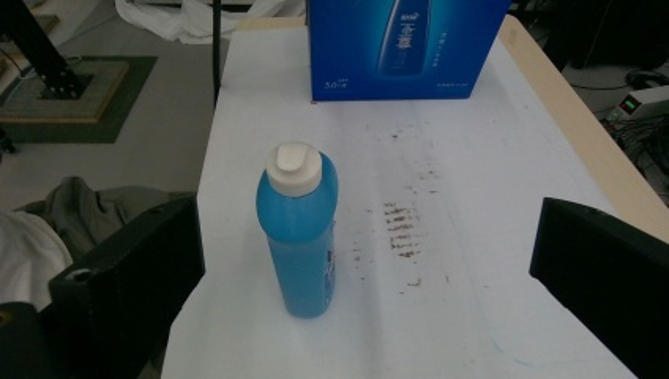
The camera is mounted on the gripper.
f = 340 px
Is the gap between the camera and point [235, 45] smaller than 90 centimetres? yes
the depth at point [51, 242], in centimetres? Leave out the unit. 43.5
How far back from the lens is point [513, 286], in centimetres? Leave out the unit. 35.0
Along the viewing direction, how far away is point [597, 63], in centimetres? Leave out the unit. 172.0
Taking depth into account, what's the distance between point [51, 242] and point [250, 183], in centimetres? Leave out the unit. 26.8
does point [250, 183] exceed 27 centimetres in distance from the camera yes
